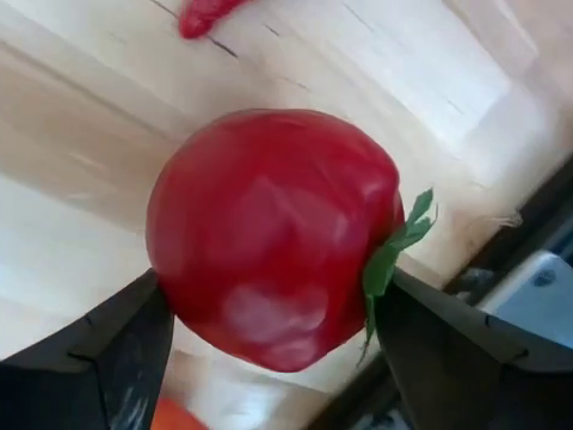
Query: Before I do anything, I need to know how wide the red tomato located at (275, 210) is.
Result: 51 millimeters
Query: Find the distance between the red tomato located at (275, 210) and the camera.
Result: 78 millimeters
